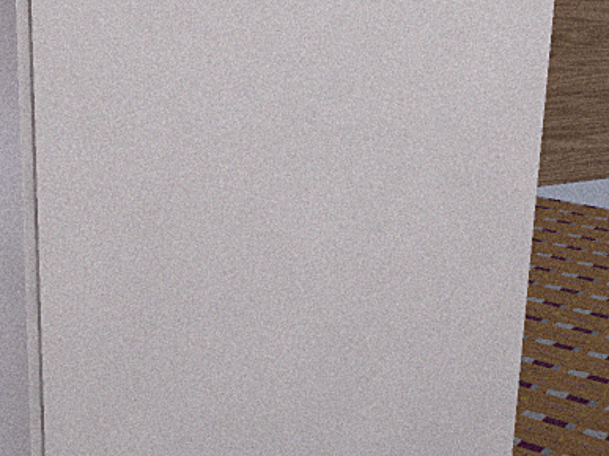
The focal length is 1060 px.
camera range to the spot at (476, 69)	58 cm
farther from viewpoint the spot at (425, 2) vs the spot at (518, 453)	the spot at (518, 453)
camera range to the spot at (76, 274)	46 cm
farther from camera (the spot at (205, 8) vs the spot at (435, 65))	the spot at (435, 65)
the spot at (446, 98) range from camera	57 cm
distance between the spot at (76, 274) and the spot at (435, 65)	22 cm
